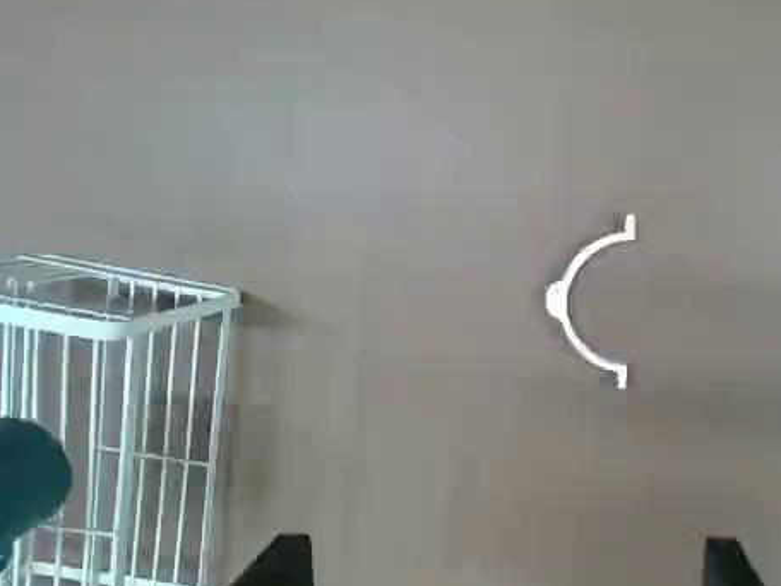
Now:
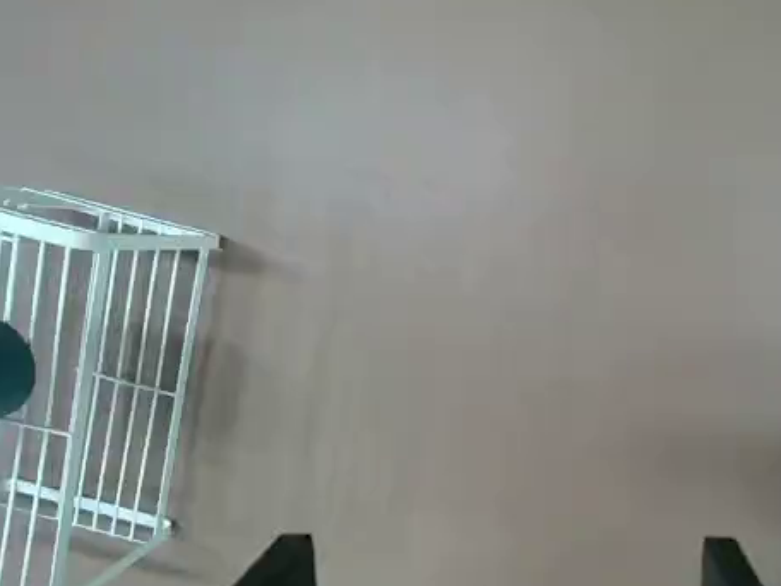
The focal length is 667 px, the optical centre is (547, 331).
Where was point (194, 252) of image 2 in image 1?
[216, 315]
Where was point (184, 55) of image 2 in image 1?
[185, 103]
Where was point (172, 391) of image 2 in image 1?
[204, 461]
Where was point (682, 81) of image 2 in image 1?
[721, 100]
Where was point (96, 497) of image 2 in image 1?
[131, 573]
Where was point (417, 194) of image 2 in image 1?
[449, 236]
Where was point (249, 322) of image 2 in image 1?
[279, 382]
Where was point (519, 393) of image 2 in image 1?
[571, 433]
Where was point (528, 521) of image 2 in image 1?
[587, 561]
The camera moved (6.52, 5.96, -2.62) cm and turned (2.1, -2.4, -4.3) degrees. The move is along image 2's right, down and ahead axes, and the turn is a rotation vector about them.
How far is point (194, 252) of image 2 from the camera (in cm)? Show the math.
Match in image 1: (216, 315)
Lens distortion: small
With the camera's turn undone = (216, 315) rotated by (-2.1, 2.4, 4.3) degrees = (252, 316)
Shift in y = 316 - 252 = 64 px
Pixels from centre = 316 - 331 = -15 px
Depth = (focal length * move down - pixels from centre * move ahead) / shift = (667 * 5.96 - (-15) * (-2.62)) / 64 = (3975.32 - 39.3) / 64 = 3936.02 / 64 = 61.5 cm
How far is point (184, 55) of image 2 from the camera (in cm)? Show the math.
Match in image 1: (185, 103)
Lens distortion: small
With the camera's turn undone = (185, 103) rotated by (-2.1, 2.4, 4.3) degrees = (241, 110)
Shift in x = 241 - 184 = 57 px
Pixels from centre = 241 - 547 = -306 px
Depth = (focal length * move right - pixels from centre * move ahead) / shift = (667 * 6.52 - (-306) * (-2.62)) / 57 = (4348.84 - 801.72) / 57 = 3547.12 / 57 = 62.2 cm
